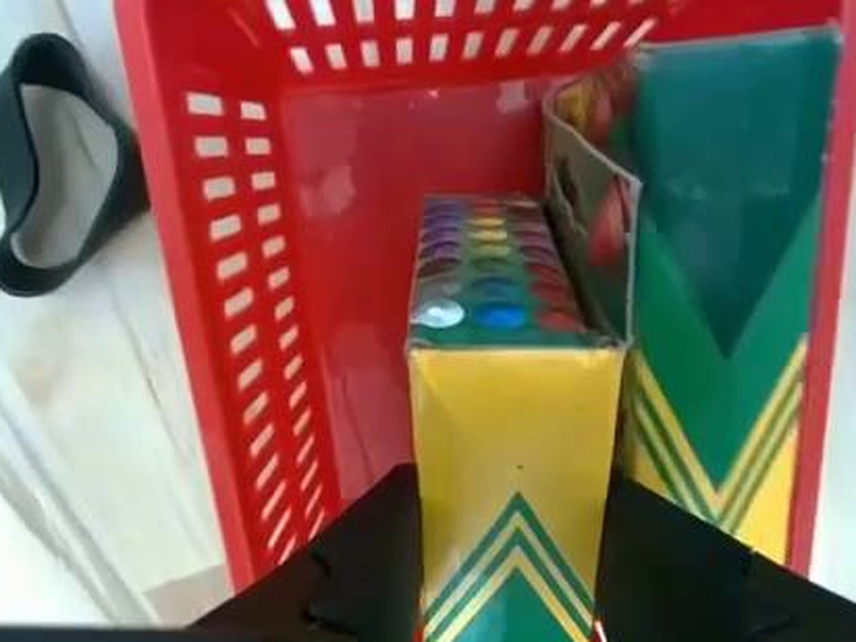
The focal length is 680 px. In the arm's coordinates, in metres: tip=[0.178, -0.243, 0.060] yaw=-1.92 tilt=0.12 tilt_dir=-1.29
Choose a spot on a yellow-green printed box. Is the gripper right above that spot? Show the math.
Yellow-green printed box: pixel (507, 439)
Going straight down, the gripper lands at: (505, 491)
Gap right in the image ≈ -0.004 m
Gap up in the image ≈ 0.018 m
Image right, in the arm's axes = (cos(yaw), sin(yaw)) = (cos(-1.92), sin(-1.92)) = (-0.342, -0.940)
Image up, in the arm's axes = (-sin(yaw), cos(yaw)) = (0.940, -0.342)
Move = gap right × image right + gap up × image up = -0.004 × (-0.342, -0.940) + 0.018 × (0.940, -0.342) = (0.018, -0.002) m
New position = tip + move = (0.178, -0.243) + (0.018, -0.002) = (0.196, -0.245) m
Length of the move = √(0.018² + (-0.002)²) = 0.018 m
Lined up (within 0.02 m)? 0.018 < 0.02, so yes
